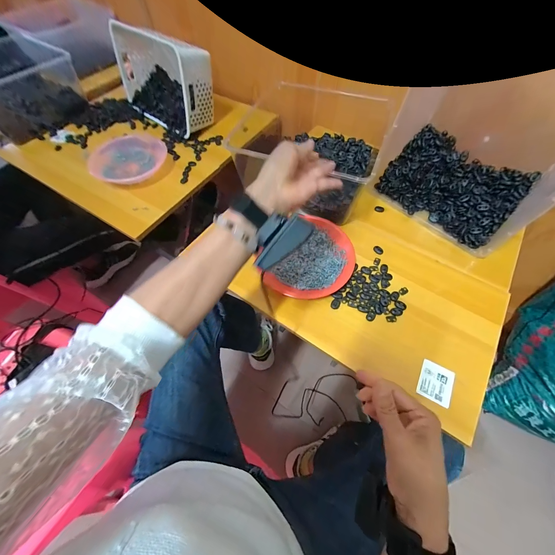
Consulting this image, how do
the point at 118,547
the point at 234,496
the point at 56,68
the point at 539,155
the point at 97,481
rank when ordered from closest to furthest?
the point at 118,547, the point at 234,496, the point at 97,481, the point at 539,155, the point at 56,68

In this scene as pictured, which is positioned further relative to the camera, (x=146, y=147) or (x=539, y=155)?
(x=146, y=147)

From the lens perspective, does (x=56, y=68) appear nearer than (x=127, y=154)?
No

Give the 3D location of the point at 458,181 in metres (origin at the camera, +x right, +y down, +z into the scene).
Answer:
(0.402, -0.213, 0.551)

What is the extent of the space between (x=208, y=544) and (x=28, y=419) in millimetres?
154

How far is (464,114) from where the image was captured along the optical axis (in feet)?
1.725

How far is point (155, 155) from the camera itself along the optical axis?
2.163 ft

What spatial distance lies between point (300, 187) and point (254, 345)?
23.34 inches

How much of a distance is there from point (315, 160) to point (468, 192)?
39.5 centimetres

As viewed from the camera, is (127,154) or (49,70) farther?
(49,70)

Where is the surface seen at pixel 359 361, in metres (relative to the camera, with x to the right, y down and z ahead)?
(0.140, 0.143, 0.423)

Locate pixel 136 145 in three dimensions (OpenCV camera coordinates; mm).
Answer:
(-392, -367, 692)

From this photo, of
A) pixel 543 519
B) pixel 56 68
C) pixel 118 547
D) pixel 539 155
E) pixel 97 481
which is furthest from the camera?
pixel 56 68

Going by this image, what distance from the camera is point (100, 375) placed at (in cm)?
19.2

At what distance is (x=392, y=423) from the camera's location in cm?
25.7

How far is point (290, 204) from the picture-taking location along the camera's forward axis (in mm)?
289

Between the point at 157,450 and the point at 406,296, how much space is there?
0.512 metres

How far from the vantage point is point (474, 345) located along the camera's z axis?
1.396 ft

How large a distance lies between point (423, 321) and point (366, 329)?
10.8 cm

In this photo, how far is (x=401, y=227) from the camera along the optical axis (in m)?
0.580

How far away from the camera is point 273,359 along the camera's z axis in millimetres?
872

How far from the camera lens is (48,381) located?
17.9 cm

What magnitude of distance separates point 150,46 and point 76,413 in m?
0.951
